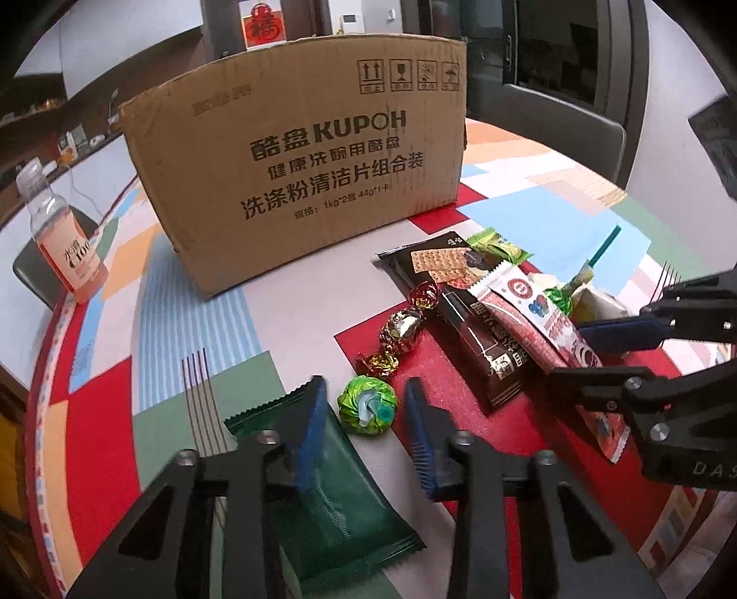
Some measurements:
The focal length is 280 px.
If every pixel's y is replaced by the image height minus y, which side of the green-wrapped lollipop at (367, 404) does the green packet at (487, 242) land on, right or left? right
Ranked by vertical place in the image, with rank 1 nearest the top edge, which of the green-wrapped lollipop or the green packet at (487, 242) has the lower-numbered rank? the green packet
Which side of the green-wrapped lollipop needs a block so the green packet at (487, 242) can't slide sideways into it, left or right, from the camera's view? right
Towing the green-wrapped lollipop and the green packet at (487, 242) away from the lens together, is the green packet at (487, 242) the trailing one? no
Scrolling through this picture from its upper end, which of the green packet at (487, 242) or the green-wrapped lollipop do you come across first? the green packet
